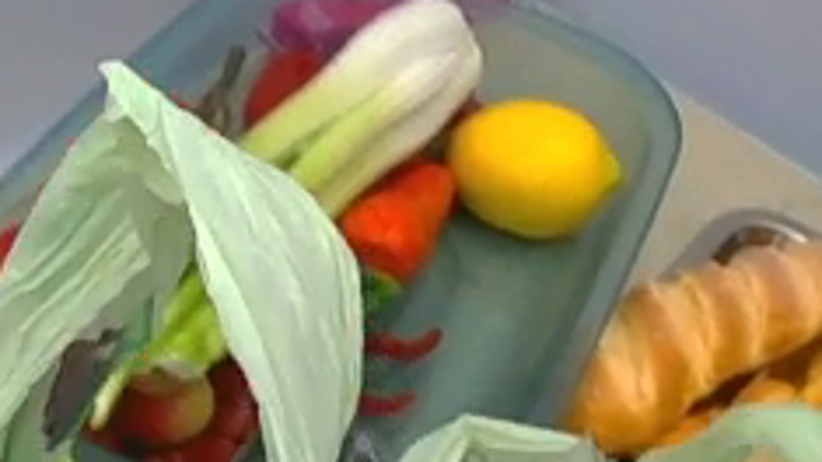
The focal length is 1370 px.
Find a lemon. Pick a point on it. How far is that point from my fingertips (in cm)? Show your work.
Where the fingertips would meet: at (320, 457), depth: about 14.8 cm
Lemon: at (533, 166), depth: about 66.2 cm
Ahead = object depth - fingertip depth = 66.2 - 14.8 = 51.4 cm
Right of the fingertips: about 7.4 cm
Down from the fingertips: about -5.6 cm
Straight-line distance = sqrt(ahead^2 + right^2 + down^2) = sqrt(51.4^2 + 7.4^2 + (-5.6)^2) = 52.2 cm
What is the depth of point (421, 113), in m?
0.637
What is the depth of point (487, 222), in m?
0.688
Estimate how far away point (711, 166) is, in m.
0.775
